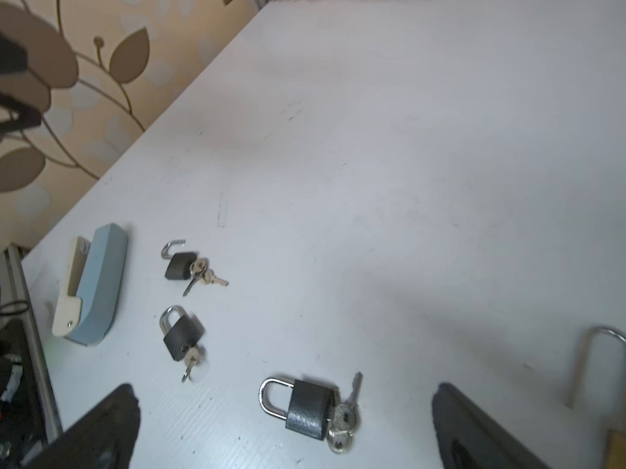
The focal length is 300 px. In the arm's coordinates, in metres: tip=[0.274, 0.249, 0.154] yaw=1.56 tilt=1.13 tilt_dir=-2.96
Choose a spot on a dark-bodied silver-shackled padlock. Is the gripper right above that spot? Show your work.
Dark-bodied silver-shackled padlock: at (321, 418)
Spot straight below the gripper: (363, 433)
Offset right in the image ≈ -0.026 m
Offset up in the image ≈ 0.008 m
Image right, in the arm's axes = (cos(yaw), sin(yaw)) = (cos(1.56), sin(1.56)) = (0.011, 1.000)
Image up, in the arm's axes = (-sin(yaw), cos(yaw)) = (-1.000, 0.011)
Move = offset right × image right + offset up × image up = -0.026 × (0.011, 1.000) + 0.008 × (-1.000, 0.011) = (-0.008, -0.026) m
New position = tip + move = (0.274, 0.249) + (-0.008, -0.026) = (0.266, 0.223) m
Distance to move = √((-0.008)² + (-0.026)²) = 0.027 m
Lined up (within 0.02 m)? 0.027 ≥ 0.02, so no
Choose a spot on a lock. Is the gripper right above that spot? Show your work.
Lock: at (182, 261)
Spot straight below the gripper: (363, 433)
Offset right in the image ≈ -0.179 m
Offset up in the image ≈ 0.161 m
Image right, in the arm's axes = (cos(yaw), sin(yaw)) = (cos(1.56), sin(1.56)) = (0.011, 1.000)
Image up, in the arm's axes = (-sin(yaw), cos(yaw)) = (-1.000, 0.011)
Move = offset right × image right + offset up × image up = -0.179 × (0.011, 1.000) + 0.161 × (-1.000, 0.011) = (-0.163, -0.177) m
New position = tip + move = (0.274, 0.249) + (-0.163, -0.177) = (0.111, 0.072) m
Distance to move = √((-0.163)² + (-0.177)²) = 0.241 m
Lined up (within 0.02 m)? 0.241 ≥ 0.02, so no
